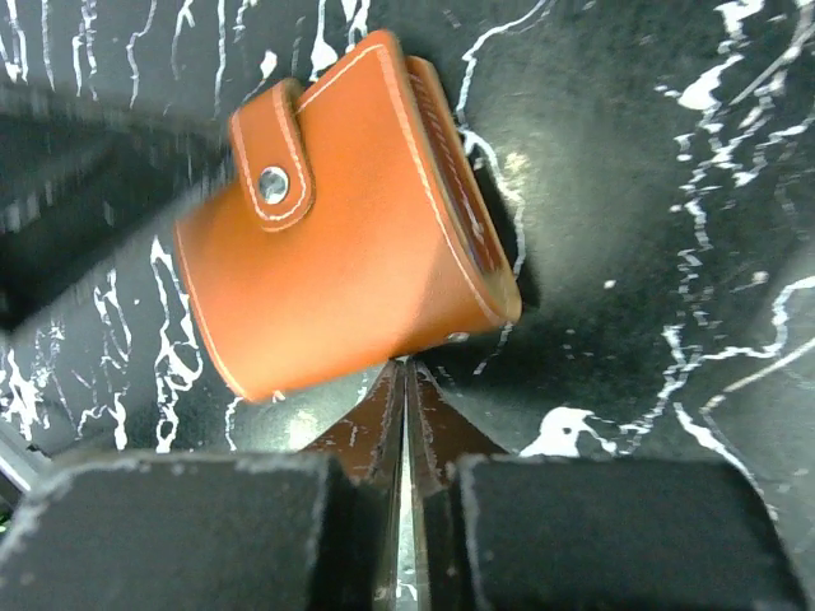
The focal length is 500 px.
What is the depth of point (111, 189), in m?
0.130
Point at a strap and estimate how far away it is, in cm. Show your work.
Location: (275, 178)
Opposite edges: (263, 95), (281, 230)
Size in pixels = √((281 - 263)² + (230 - 95)²) = 136 px
Real size ≈ 3.7 cm
Distance from the camera = focal length · real size / size in pixels = 500 · 3.7 / 136 = 13.6 cm
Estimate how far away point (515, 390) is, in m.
0.138
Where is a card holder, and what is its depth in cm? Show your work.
Location: (347, 253)
Opposite edges: (274, 87), (379, 361)
Size in pixels = √((379 - 274)² + (361 - 87)²) = 293 px
Real size ≈ 7.9 cm
Distance from the camera = focal length · real size / size in pixels = 500 · 7.9 / 293 = 13.5 cm
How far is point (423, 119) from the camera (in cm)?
11.8
